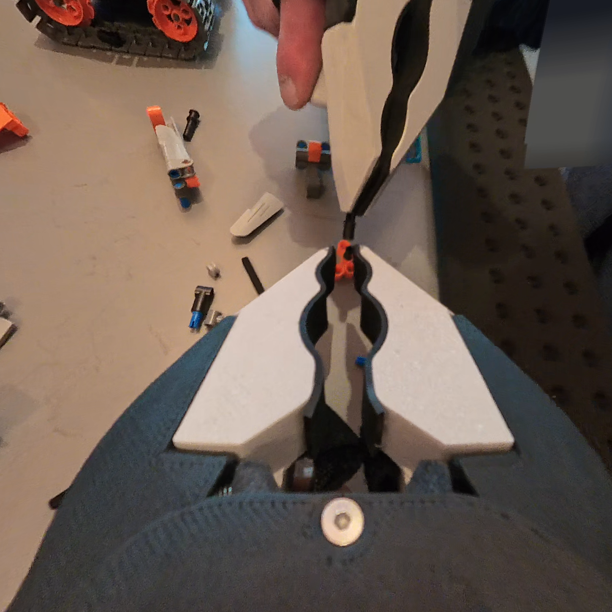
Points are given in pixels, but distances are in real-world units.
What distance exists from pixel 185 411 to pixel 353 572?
0.043 m

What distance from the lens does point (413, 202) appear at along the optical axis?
0.756 ft

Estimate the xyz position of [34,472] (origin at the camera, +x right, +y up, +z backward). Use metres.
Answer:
(-0.110, -0.068, -0.162)

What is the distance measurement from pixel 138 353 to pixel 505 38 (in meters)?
0.402

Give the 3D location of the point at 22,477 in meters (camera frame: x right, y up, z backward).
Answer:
(-0.114, -0.069, -0.161)

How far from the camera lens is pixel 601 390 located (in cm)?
15.9

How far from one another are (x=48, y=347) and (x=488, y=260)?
0.775ft

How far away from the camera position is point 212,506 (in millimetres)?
55

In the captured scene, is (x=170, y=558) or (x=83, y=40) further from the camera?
(x=83, y=40)

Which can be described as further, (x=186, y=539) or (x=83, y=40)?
(x=83, y=40)

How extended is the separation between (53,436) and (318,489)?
11.8cm

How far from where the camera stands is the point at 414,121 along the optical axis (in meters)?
0.131

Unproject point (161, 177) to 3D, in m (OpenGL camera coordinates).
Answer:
(-0.090, 0.084, -0.227)

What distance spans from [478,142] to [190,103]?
0.216m

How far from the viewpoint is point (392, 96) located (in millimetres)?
131

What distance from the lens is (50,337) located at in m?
0.184

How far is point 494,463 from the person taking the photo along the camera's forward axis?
0.059 m

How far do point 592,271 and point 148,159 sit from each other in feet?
0.962

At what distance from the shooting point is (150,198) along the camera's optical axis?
0.220m

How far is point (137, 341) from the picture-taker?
185 mm
